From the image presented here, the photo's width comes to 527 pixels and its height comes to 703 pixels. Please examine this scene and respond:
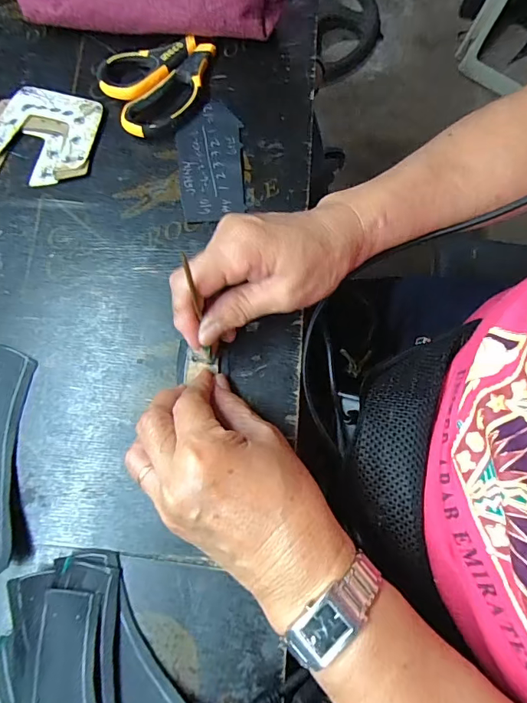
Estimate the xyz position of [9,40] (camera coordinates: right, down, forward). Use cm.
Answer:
(-23.3, -28.6, 38.5)

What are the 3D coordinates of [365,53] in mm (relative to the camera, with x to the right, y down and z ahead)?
(305, -891, 1238)

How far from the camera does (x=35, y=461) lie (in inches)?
11.65

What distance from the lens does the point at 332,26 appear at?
1.24 metres

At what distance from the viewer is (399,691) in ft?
0.68

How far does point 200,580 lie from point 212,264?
0.621ft

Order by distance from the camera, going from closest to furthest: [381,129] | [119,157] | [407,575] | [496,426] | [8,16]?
[496,426] → [407,575] → [119,157] → [8,16] → [381,129]

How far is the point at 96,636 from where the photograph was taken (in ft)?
0.87

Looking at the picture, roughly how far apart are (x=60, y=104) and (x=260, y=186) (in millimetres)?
186

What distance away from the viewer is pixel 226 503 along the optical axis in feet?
0.72

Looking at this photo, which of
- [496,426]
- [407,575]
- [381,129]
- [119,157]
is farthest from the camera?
[381,129]

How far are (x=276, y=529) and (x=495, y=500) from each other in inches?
4.55

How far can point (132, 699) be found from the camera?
25.9 centimetres

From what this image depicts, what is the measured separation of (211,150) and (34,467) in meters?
0.27

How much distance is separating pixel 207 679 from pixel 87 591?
84 millimetres

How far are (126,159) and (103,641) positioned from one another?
0.33 meters

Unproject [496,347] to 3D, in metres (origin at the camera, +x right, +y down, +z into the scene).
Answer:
(0.129, -0.003, 0.241)

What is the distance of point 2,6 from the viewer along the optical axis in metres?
0.39

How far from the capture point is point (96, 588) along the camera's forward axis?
0.891 feet

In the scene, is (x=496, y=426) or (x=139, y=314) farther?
(x=139, y=314)

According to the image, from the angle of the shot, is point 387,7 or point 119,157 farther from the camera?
point 387,7

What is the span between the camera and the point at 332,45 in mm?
1233

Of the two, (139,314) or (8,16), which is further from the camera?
(8,16)
